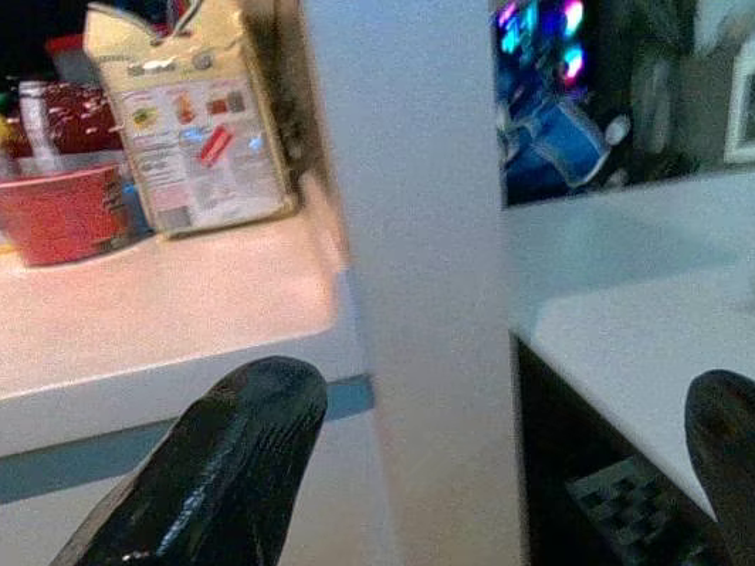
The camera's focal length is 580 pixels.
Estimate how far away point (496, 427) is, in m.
0.393
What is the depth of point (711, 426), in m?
0.093
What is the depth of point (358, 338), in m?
0.329
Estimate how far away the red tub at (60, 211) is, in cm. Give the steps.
Physical size ≈ 7.9 cm
Edge pixels: (55, 174), (69, 261)
Apparent size = √((69 − 55)² + (261 − 174)²) = 88 px
Depth = focal length × physical size ÷ apparent size = 580 × 7.9 ÷ 88 = 52.1 cm
